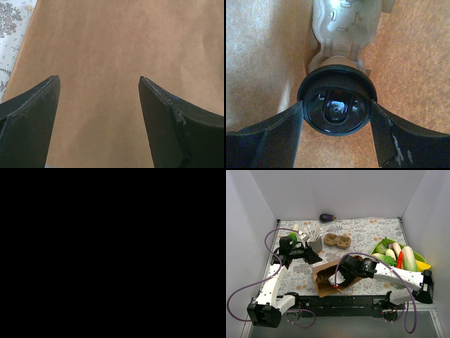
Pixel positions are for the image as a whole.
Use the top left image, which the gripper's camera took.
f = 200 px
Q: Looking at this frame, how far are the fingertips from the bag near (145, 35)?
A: approx. 6.5 cm
